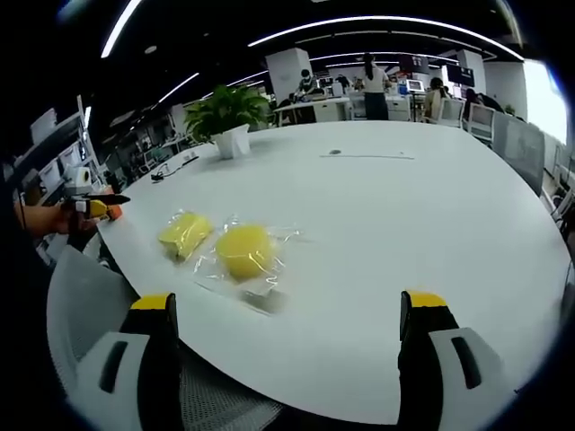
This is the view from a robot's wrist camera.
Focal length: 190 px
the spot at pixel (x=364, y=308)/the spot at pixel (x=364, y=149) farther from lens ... the spot at pixel (x=364, y=149)
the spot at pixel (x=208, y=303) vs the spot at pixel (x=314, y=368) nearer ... the spot at pixel (x=314, y=368)
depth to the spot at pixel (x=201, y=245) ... 33 cm
